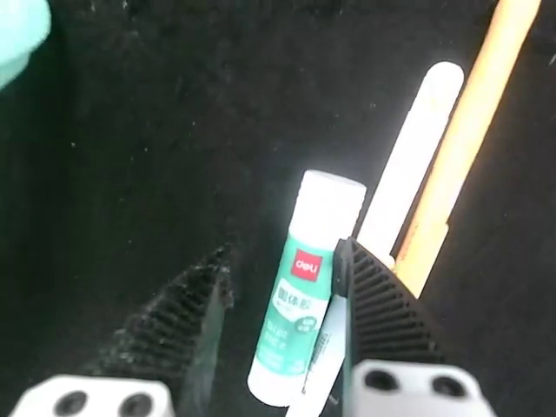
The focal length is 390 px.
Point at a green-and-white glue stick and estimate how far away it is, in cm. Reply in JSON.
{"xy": [331, 199], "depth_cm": 12.3}
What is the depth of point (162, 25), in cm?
11.5
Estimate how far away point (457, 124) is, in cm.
12.9
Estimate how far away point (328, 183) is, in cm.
12.2
